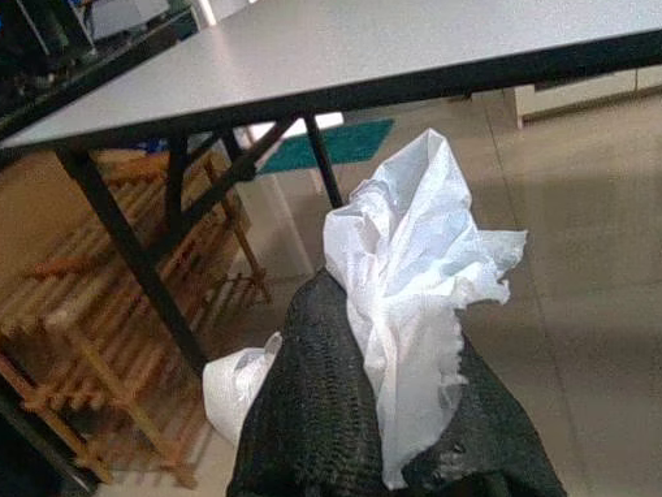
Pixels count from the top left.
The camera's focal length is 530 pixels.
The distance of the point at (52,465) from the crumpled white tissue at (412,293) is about one hundred twelve centimetres.
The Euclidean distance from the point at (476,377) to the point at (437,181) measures three centimetres.
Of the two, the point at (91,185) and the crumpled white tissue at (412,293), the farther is the point at (91,185).
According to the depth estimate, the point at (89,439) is one hundred centimetres from the camera.
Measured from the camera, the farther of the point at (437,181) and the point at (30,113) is the point at (30,113).
